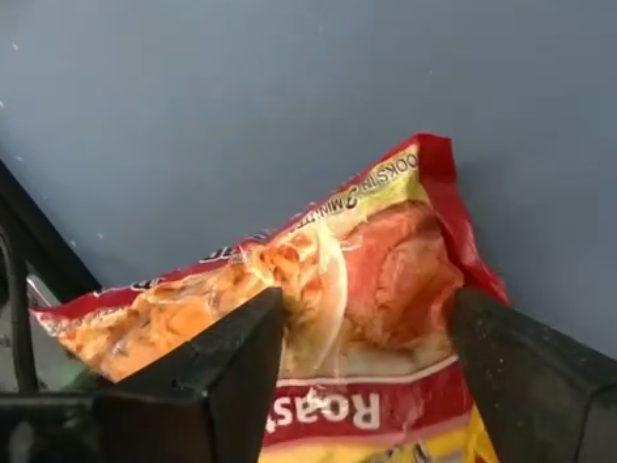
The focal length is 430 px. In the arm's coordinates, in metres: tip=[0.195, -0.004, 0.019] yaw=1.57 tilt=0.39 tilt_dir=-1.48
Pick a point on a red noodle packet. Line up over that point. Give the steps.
Red noodle packet: at (365, 287)
Where the gripper would land: (369, 305)
Gap right in the picture ≈ 0.002 m
Gap up in the picture ≈ 0.011 m
Picture right, in the arm's axes = (cos(yaw), sin(yaw)) = (cos(1.57), sin(1.57)) = (0.001, 1.000)
Picture up, in the arm's axes = (-sin(yaw), cos(yaw)) = (-1.000, 0.001)
Move = gap right × picture right + gap up × picture up = 0.002 × (0.001, 1.000) + 0.011 × (-1.000, 0.001) = (-0.011, 0.002) m
New position = tip + move = (0.195, -0.004) + (-0.011, 0.002) = (0.184, -0.002) m
Length of the move = √((-0.011)² + 0.002²) = 0.011 m
Lined up already (within 0.02 m)? 0.011 < 0.02, so yes
